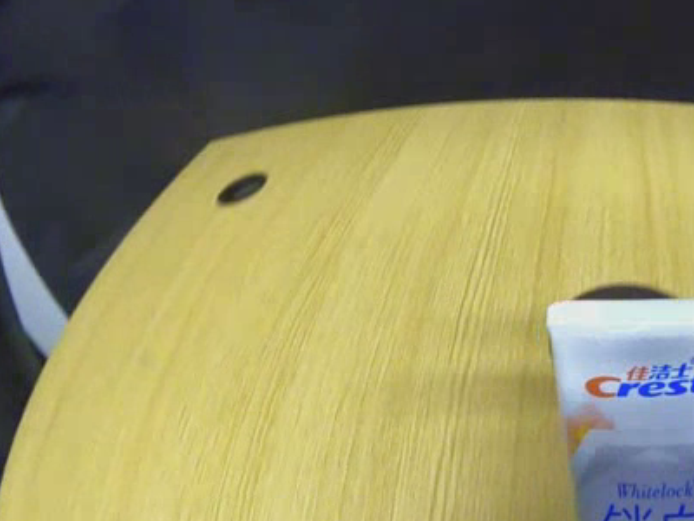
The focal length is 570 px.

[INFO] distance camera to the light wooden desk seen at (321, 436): 29.0 centimeters
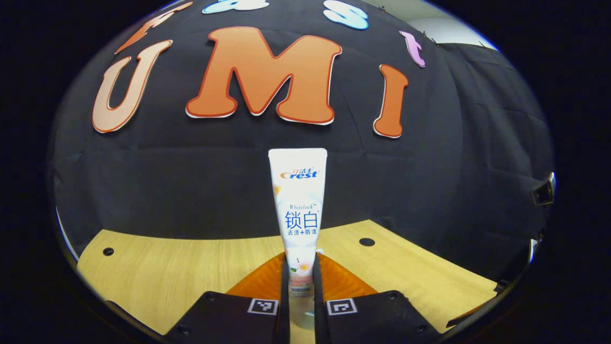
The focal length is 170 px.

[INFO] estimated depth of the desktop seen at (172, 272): 26.7 centimeters
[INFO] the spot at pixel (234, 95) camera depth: 35.9 centimeters
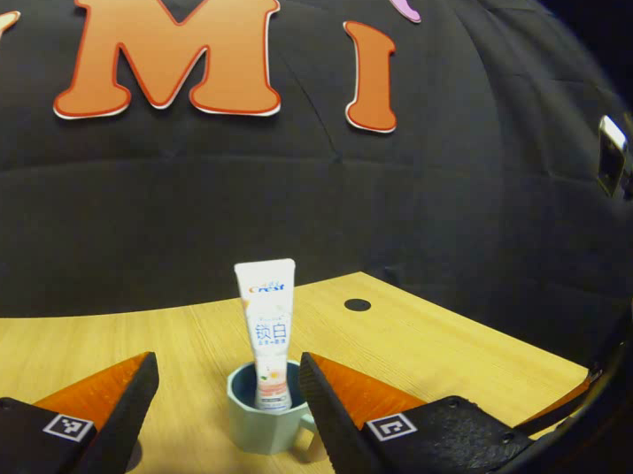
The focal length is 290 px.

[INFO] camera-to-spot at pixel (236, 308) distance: 56.6 centimeters
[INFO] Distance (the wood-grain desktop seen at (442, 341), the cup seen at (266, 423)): 41.5 centimeters
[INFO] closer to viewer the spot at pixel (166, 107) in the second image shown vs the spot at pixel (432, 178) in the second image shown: The spot at pixel (166, 107) in the second image shown
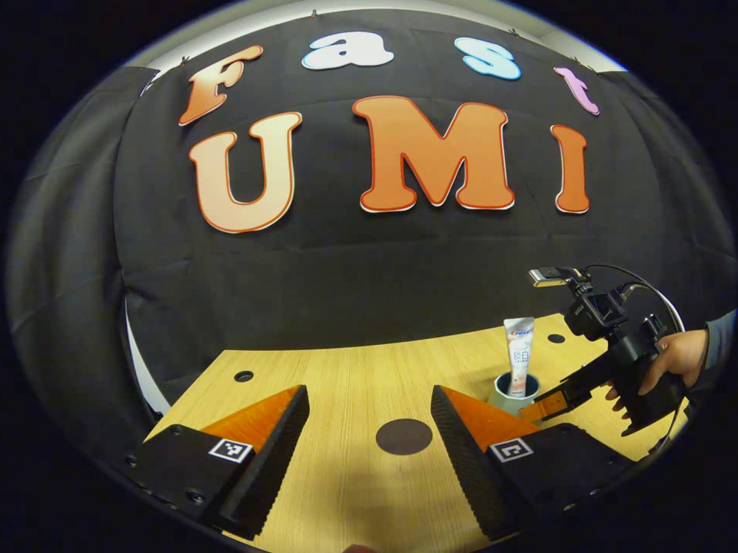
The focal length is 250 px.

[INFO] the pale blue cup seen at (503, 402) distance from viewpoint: 31.7 centimeters
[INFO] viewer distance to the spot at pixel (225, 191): 51.2 centimeters
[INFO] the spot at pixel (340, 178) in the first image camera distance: 48.8 centimeters
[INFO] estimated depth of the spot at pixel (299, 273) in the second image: 11.4 centimeters
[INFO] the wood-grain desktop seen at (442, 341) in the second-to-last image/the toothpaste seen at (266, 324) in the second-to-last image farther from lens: The wood-grain desktop
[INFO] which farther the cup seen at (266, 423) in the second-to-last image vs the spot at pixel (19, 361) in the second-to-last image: The spot at pixel (19, 361) in the second-to-last image
